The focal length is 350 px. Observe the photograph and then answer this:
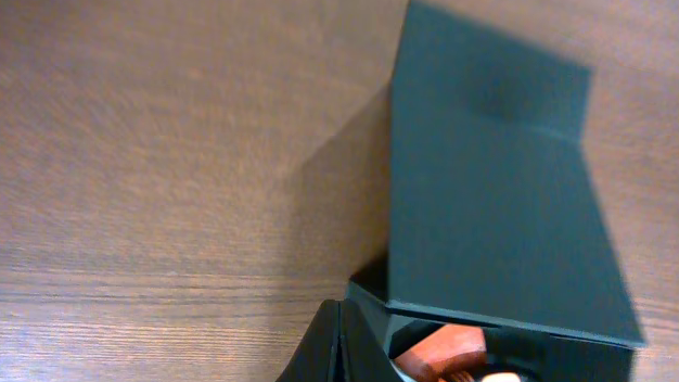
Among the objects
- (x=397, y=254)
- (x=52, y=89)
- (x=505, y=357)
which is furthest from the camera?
(x=505, y=357)

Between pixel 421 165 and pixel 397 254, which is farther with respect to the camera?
pixel 421 165

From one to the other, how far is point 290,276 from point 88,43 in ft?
0.713

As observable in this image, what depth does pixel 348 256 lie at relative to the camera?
0.283 m

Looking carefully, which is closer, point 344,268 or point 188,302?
point 188,302

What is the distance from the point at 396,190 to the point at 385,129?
0.243ft

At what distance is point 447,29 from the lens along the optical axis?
0.309m

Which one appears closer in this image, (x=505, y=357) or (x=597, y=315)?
(x=597, y=315)

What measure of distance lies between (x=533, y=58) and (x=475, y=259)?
8.58 inches

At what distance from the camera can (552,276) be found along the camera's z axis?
248mm

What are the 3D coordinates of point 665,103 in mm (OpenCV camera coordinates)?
(348, -93, 369)

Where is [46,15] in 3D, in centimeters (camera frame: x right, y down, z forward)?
(-19.8, -11.8, 23.8)

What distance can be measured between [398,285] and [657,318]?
34.2cm

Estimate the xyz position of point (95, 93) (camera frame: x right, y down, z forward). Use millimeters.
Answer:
(-169, -67, 243)

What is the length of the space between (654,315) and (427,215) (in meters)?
0.314

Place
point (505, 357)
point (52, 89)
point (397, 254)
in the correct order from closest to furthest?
point (397, 254) → point (52, 89) → point (505, 357)

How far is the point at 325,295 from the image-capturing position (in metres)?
0.278

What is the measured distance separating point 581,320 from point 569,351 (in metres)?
0.070

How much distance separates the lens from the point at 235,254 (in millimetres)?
263

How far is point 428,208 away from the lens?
0.241 metres

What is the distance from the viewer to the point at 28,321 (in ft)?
0.758

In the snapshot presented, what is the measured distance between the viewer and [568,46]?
34.1cm

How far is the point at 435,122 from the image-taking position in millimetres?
286
